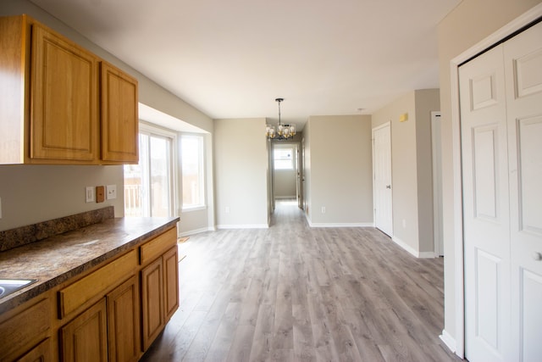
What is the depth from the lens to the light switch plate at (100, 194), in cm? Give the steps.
Edge pixels: (100, 185), (100, 202)
Physical size parallel to the image plane ≈ 14.7 cm
Apparent size = 202 − 185 = 17 px
Focal length ≈ 240 px
Distance = focal length × physical size ÷ apparent size = 240 × 14.7 ÷ 17 = 207.5 cm
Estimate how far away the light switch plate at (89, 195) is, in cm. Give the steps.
Edge pixels: (89, 186), (90, 202)
Physical size parallel to the image plane ≈ 13.2 cm
Apparent size = √((90 − 89)² + (202 − 186)²) = 16 px
Distance = focal length × physical size ÷ apparent size = 240 × 13.2 ÷ 16 = 198.0 cm
